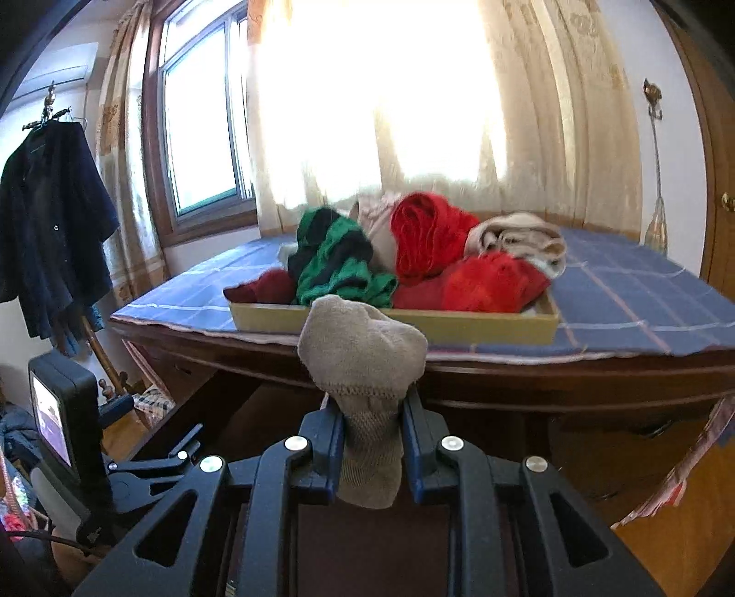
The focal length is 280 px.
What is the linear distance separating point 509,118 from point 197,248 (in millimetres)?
1277

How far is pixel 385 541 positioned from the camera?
0.665 feet

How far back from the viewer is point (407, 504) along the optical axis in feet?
0.781

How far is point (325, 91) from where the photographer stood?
1.916 feet

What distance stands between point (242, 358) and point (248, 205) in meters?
0.848

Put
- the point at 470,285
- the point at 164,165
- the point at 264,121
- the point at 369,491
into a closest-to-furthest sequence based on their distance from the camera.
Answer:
the point at 369,491
the point at 470,285
the point at 264,121
the point at 164,165

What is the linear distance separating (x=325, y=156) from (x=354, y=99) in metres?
0.186

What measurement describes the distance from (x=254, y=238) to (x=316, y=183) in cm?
35.2

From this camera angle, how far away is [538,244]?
228mm

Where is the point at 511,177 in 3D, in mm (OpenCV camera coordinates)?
(342, -336, 566)

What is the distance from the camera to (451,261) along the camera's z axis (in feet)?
0.882

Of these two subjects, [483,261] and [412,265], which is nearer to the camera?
[483,261]

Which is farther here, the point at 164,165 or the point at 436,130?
the point at 164,165

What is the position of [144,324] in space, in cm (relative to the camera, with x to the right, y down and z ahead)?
(-37.2, 1.4, 35.6)

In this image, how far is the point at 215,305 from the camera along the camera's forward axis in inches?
14.48

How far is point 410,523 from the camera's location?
21.7cm

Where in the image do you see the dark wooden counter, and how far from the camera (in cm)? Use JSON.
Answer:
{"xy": [574, 368], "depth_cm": 17.1}

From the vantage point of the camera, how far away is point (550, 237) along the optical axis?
0.232 meters
